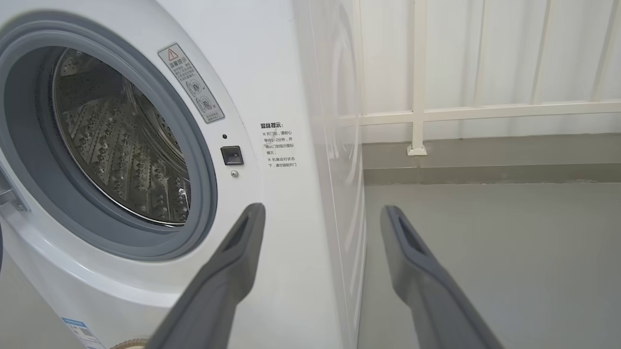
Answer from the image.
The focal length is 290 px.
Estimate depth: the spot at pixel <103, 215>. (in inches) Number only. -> 18.6
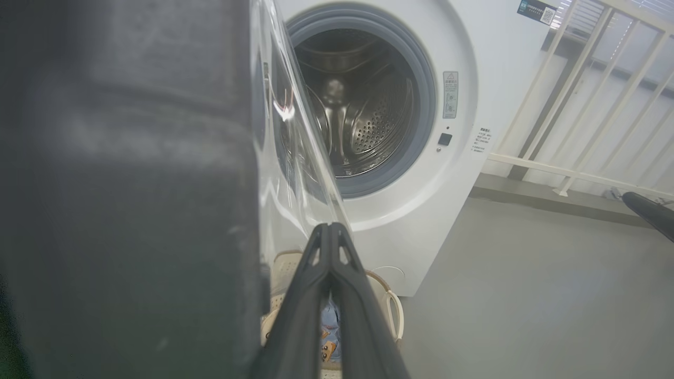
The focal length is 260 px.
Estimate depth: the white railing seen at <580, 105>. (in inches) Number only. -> 45.3
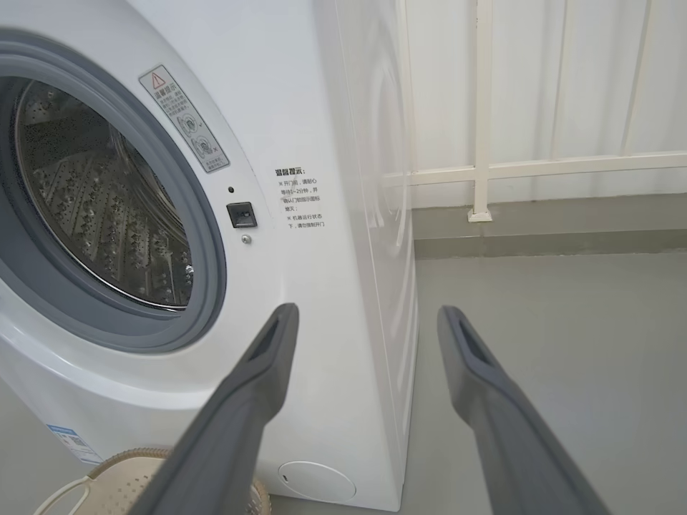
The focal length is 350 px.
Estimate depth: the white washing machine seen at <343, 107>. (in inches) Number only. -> 9.3
